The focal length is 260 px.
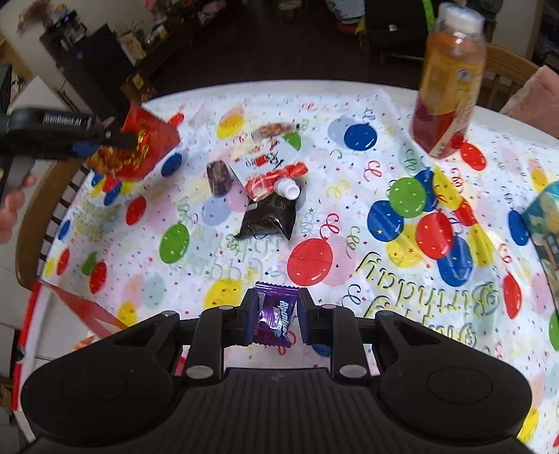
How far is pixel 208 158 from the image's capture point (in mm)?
353

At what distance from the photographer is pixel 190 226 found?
309 millimetres

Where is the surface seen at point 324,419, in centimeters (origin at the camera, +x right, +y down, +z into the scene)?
(0.9, 3.7, 4.1)

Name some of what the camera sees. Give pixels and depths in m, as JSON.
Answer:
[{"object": "bottle", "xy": [449, 84], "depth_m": 0.180}]

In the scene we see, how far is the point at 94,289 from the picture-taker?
307 mm

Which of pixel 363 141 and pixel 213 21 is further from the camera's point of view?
pixel 213 21

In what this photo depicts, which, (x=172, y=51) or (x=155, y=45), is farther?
(x=172, y=51)

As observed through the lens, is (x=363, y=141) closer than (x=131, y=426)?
No

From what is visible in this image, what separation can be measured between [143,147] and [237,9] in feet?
13.322

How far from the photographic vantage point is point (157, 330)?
75 millimetres

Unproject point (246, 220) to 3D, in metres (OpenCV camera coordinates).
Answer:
(-0.031, -0.013, 0.269)

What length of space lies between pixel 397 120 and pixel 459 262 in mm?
188

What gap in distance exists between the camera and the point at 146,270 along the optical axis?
0.976ft

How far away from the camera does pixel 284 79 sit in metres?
1.559

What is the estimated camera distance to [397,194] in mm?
263

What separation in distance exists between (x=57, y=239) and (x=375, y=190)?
21.83 inches

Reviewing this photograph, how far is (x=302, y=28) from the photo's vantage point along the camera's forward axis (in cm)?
192.2

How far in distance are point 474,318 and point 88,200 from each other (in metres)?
0.599
